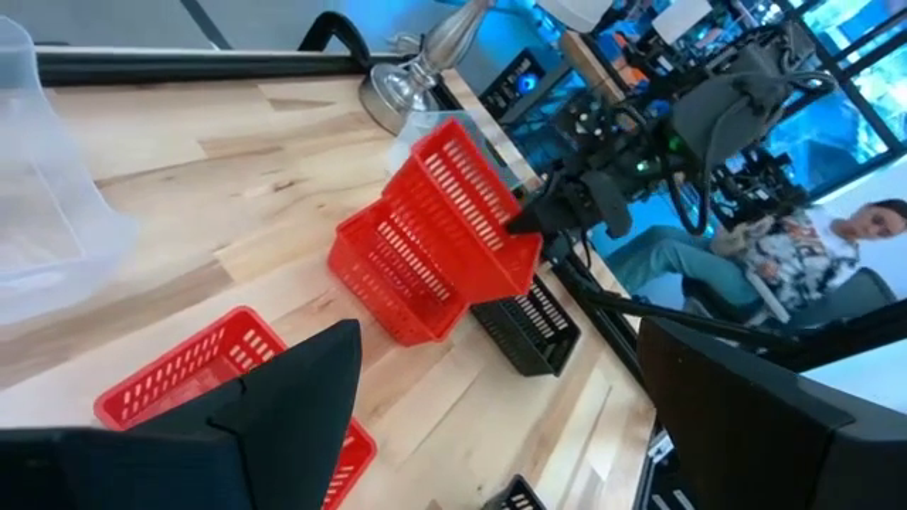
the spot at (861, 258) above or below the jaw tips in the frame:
Above
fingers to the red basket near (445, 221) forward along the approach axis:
31 centimetres
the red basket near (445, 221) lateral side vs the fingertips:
Left
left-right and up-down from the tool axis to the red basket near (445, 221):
2 centimetres left; 6 centimetres down
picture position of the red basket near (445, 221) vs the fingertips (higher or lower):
Higher
